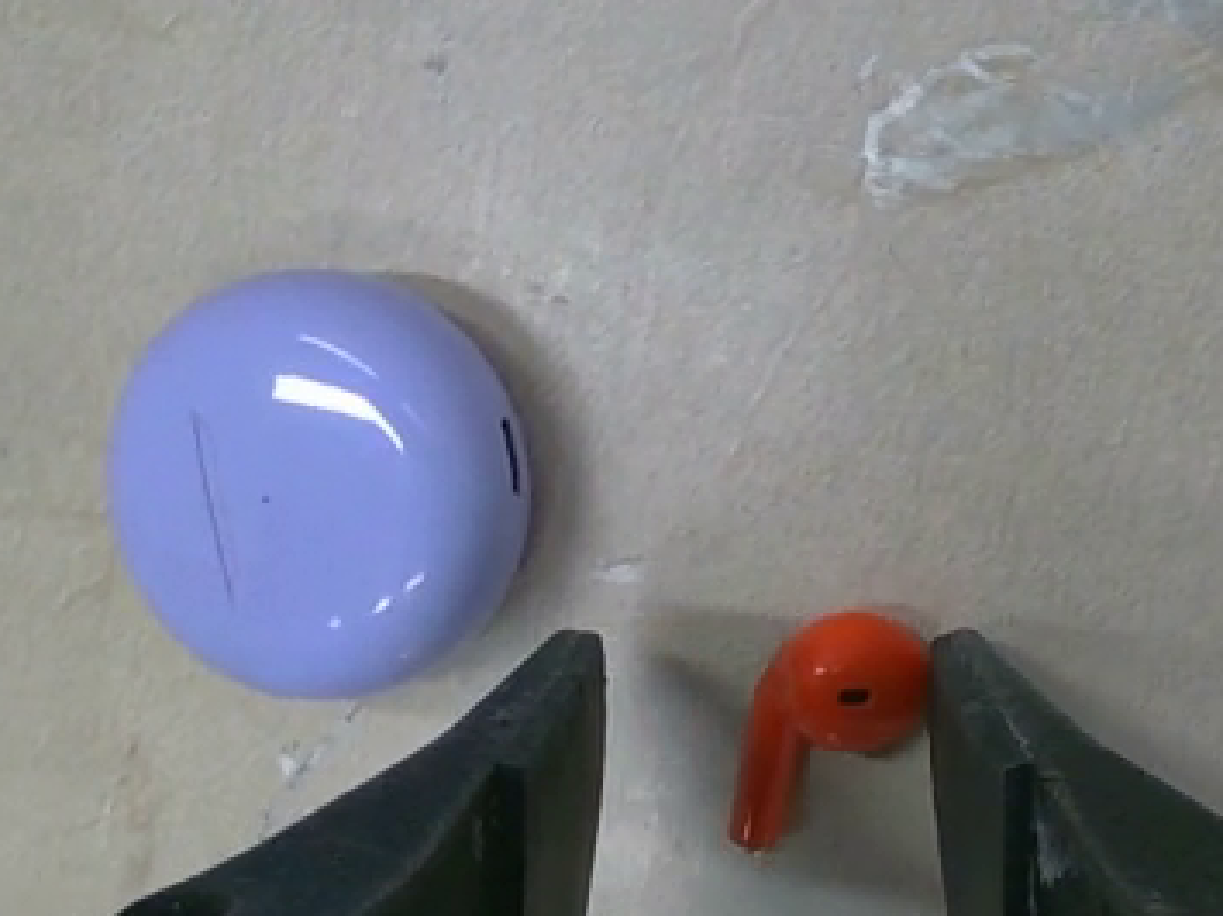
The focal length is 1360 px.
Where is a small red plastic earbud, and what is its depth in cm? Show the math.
Pixel: (849, 676)
Edge pixels: (739, 776), (913, 635)
Apparent size = sqrt((913 - 739)^2 + (776 - 635)^2) = 224 px
Actual size: about 2.7 cm
Depth = focal length * actual size / apparent size = 1360 * 2.7 / 224 = 16.4 cm
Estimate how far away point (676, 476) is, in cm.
15.8
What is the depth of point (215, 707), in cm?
17.7
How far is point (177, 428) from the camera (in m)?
0.148
